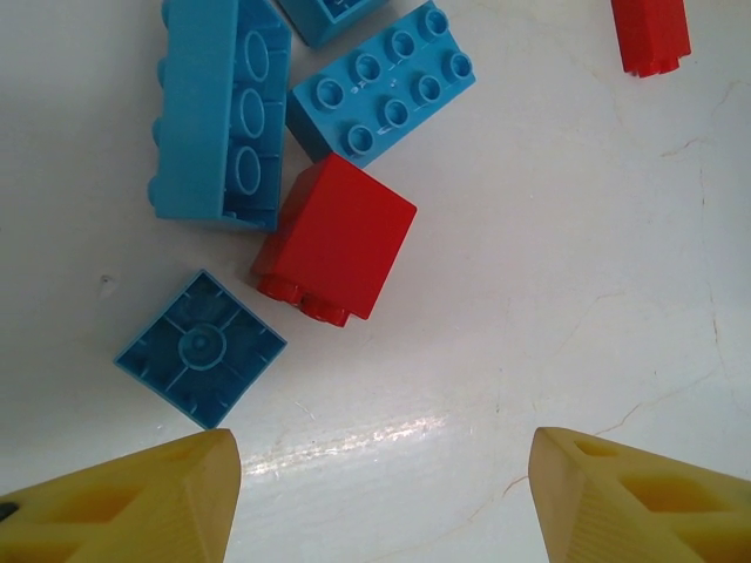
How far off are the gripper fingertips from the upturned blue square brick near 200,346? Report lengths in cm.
6.6 cm
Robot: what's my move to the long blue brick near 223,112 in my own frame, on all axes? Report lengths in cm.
left by 3.9 cm, up by 6.1 cm, forward by 4.9 cm
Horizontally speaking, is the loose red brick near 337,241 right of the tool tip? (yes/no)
no
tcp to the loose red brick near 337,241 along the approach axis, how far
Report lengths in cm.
5.3 cm
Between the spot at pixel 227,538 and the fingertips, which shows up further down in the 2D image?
the spot at pixel 227,538
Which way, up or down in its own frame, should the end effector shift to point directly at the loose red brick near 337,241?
up
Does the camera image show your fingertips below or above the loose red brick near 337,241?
below
